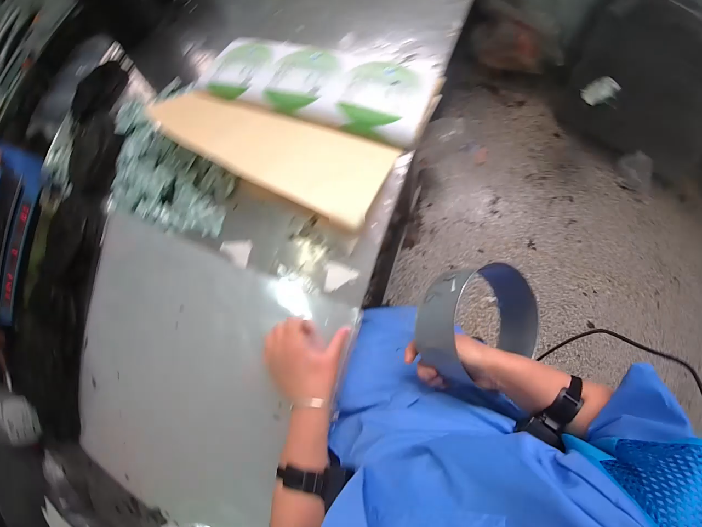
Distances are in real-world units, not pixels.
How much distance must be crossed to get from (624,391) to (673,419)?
10.9cm

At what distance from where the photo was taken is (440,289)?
0.41m

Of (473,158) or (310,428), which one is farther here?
(473,158)

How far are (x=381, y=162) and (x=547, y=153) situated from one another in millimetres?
1052

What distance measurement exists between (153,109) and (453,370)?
80.1 cm

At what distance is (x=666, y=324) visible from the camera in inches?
38.15

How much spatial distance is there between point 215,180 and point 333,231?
0.833 ft

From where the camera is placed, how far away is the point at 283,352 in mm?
446

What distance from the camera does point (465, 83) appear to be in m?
1.25

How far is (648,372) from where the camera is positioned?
23.6 cm

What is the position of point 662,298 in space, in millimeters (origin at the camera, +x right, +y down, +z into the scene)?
(1336, 183, 995)

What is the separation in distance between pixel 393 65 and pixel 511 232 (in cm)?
84.2

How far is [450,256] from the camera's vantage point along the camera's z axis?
117.0 cm

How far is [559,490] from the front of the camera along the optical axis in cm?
14.7

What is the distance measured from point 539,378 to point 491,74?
1450 millimetres

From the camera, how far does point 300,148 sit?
1.768ft

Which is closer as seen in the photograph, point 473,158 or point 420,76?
point 420,76

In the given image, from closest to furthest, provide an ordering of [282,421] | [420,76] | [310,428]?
[310,428] < [282,421] < [420,76]

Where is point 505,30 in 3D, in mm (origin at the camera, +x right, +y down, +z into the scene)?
(611, -1013, 1076)

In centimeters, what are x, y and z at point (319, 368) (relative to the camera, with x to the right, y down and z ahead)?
(-4.5, 13.9, 43.3)

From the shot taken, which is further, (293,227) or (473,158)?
(473,158)

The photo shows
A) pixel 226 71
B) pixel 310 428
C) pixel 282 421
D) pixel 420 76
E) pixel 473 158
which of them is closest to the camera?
pixel 310 428

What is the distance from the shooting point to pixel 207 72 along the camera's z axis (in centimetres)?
62.3
